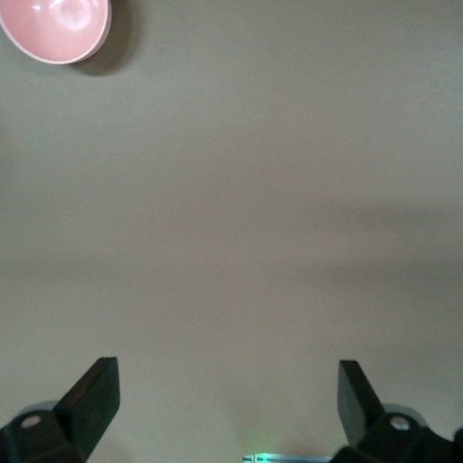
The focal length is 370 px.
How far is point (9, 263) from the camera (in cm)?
58.7
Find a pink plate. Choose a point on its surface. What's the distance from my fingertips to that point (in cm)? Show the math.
Where the fingertips would meet: at (232, 369), depth ≈ 16.4 cm
Pink plate: at (56, 31), depth ≈ 48.6 cm
Ahead = object depth - fingertip depth = 48.6 - 16.4 = 32.2 cm
Right of the fingertips ≈ -25.3 cm
Down from the fingertips ≈ -32.5 cm
Total distance = √(ahead² + right² + down²) = √(32.2² + (-25.3)² + (-32.5)²) = 52.3 cm
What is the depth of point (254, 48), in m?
0.49
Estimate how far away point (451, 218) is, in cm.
54.8
